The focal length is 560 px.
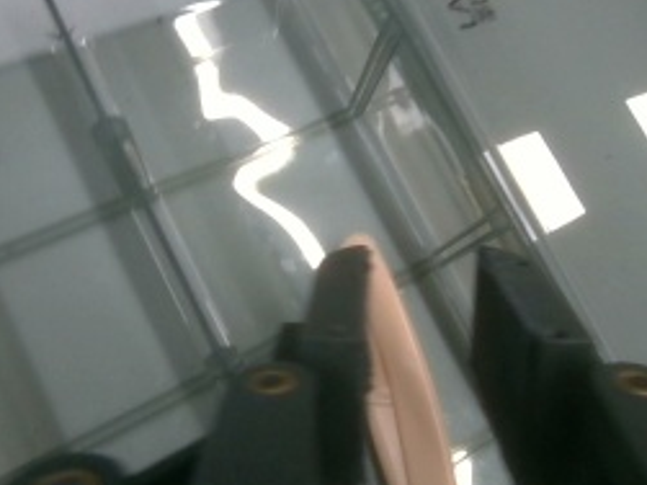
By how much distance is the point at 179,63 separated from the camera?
15.6 cm

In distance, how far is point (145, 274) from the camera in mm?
141

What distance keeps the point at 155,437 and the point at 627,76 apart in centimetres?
17.7

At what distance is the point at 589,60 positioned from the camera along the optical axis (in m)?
0.176

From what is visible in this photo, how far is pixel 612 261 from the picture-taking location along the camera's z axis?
0.161 meters

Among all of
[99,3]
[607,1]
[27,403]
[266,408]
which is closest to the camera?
[266,408]

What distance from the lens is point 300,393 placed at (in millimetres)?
68

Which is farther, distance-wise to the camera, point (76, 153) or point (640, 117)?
point (640, 117)

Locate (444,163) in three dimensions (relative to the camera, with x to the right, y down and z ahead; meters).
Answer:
(0.032, -0.021, 0.148)

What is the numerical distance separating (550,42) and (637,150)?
4.4cm

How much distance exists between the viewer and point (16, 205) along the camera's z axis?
0.460ft

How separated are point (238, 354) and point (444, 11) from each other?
0.367ft

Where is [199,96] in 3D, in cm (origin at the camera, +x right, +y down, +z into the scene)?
(-3.3, -3.9, 15.5)

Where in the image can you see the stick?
(405,411)

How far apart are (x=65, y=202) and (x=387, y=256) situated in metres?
0.082

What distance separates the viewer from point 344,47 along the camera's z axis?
0.529 feet

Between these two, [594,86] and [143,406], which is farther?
[594,86]

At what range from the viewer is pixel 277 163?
153 millimetres
